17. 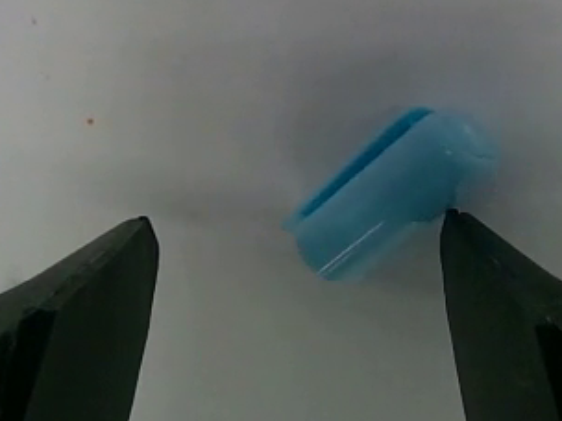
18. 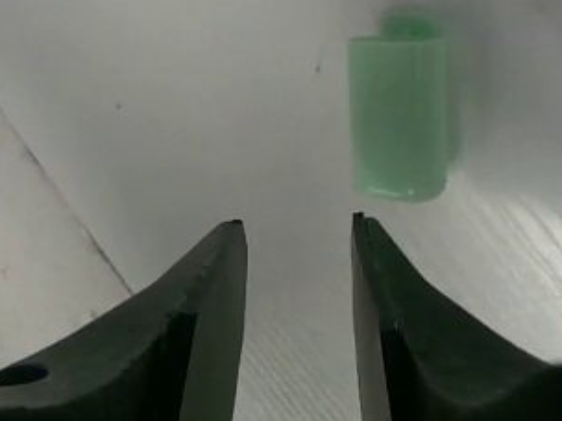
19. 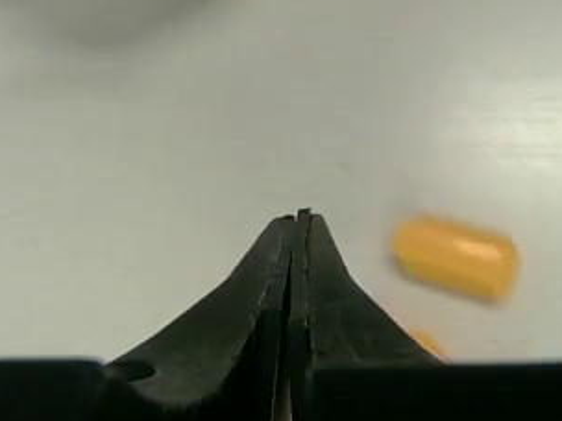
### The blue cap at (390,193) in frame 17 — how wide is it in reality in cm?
2 cm

